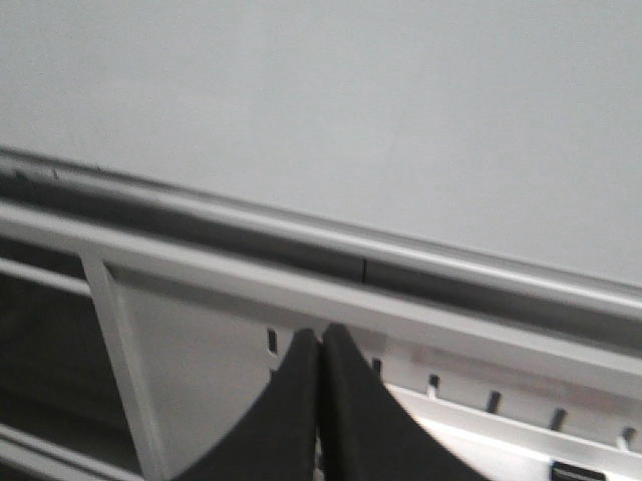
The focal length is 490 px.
The camera sees pixel <491, 339> at a depth of 297 mm.
The distance between the camera and pixel <99, 173> comes out to 330 mm.
The range from the camera to pixel <57, 190> is 349 mm.
The depth of pixel <107, 29> is 273 mm.
Between pixel <387, 439> and pixel <383, 277>, the greater distance from the camera belongs to pixel <383, 277>.
Judging by eye, pixel <409, 241> is 284 mm from the camera.
